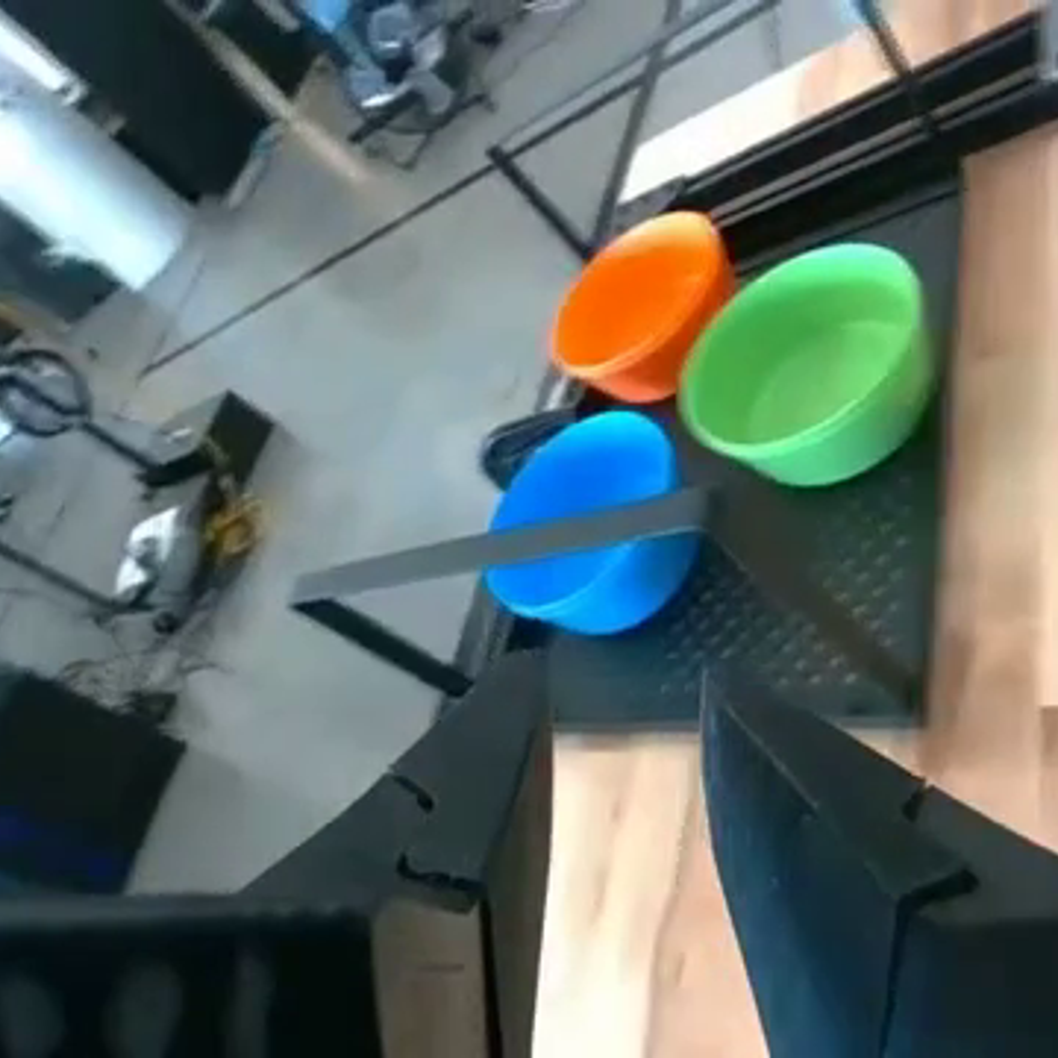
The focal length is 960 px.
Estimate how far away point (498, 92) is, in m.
3.802
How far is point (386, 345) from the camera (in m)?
3.213
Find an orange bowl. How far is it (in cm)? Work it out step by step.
Pixel: (656, 283)
Edges: (595, 386), (695, 212)
Size in the image = sqrt((695 - 595)^2 + (386 - 212)^2) = 201 px
Real size ≈ 12.0 cm
Distance = focal length * real size / size in the image = 960 * 12.0 / 201 = 57.3 cm
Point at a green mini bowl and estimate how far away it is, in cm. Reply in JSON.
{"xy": [806, 386], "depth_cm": 49.2}
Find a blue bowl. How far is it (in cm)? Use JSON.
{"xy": [603, 465], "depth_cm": 53.2}
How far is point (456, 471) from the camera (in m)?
2.471
